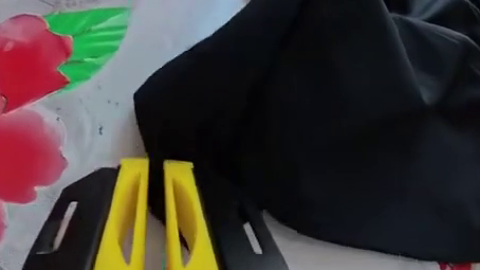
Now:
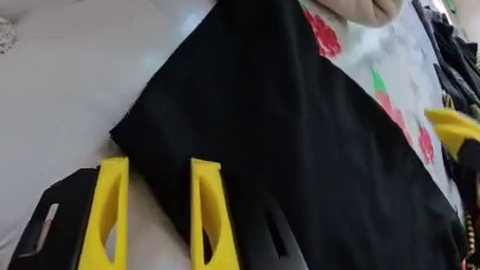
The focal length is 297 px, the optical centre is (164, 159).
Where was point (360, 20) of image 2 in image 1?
out of view
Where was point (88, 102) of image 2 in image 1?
out of view
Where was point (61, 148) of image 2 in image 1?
out of view
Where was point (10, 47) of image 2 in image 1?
out of view
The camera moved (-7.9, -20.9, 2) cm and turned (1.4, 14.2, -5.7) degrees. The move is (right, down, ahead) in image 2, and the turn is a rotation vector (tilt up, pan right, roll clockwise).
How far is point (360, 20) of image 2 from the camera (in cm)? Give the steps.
Match in image 1: out of view, so can't triangulate
Depth ≈ 30.0 cm
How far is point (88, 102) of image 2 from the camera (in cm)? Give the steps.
Match in image 1: out of view, so can't triangulate
Depth ≈ 16.0 cm
